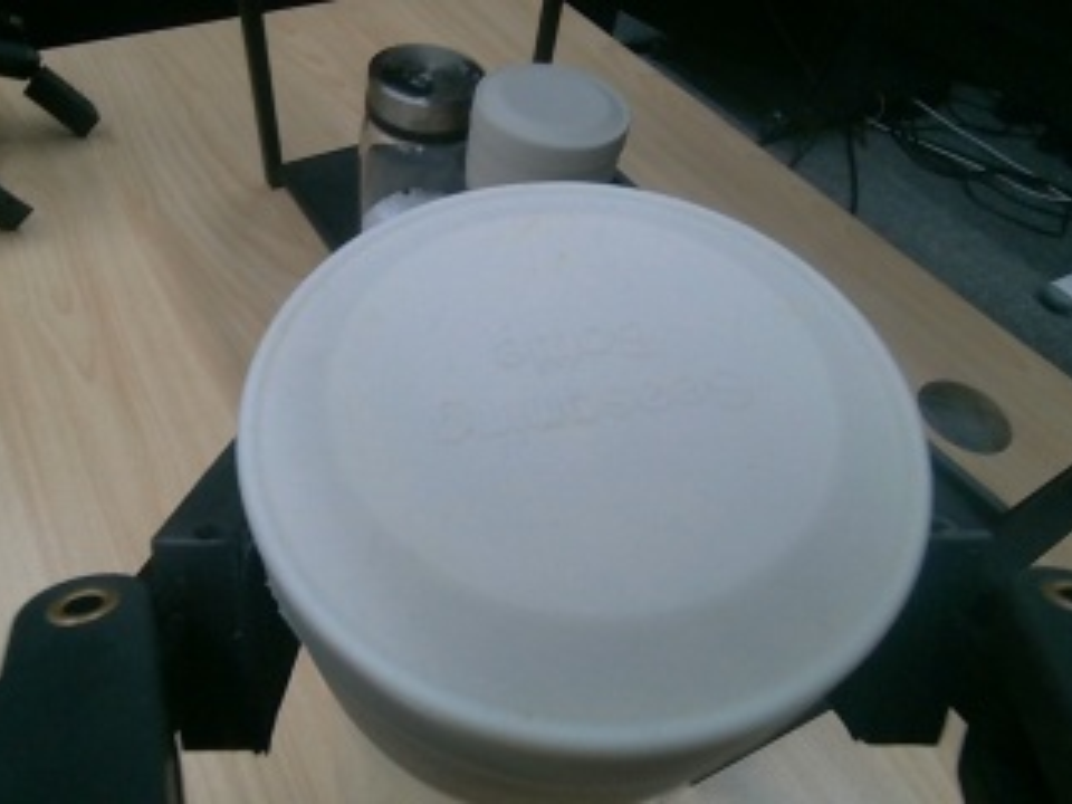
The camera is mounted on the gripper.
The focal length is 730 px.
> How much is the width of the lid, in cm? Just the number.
6.4
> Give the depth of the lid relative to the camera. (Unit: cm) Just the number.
6.8
